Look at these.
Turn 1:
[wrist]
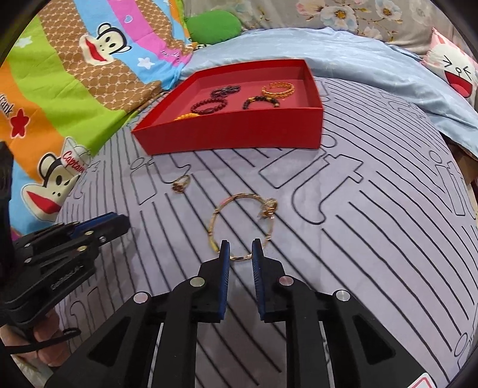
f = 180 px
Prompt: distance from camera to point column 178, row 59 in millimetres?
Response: 506mm from the camera.

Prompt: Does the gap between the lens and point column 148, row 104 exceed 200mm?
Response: Yes.

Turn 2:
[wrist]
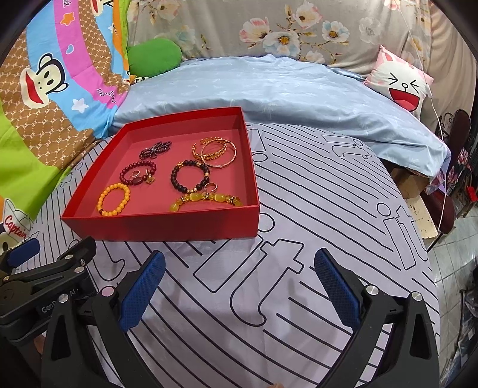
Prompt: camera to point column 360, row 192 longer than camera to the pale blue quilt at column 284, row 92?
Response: No.

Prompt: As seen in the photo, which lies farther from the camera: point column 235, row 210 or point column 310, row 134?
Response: Point column 310, row 134.

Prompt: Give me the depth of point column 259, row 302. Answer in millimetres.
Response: Its depth is about 145mm.

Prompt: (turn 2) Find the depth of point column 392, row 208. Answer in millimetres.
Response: Approximately 202mm.

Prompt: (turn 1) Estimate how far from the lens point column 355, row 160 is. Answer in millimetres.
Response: I'd estimate 166mm.

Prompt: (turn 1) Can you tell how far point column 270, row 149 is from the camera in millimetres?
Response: About 198mm.

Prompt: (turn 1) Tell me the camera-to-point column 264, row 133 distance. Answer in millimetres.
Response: Approximately 182mm.

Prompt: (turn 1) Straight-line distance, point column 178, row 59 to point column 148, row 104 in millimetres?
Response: The distance is about 271mm.

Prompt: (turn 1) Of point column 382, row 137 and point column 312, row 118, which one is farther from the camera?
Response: Point column 382, row 137, it's more distant.

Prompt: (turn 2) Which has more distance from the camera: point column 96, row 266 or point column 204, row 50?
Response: Probably point column 204, row 50.

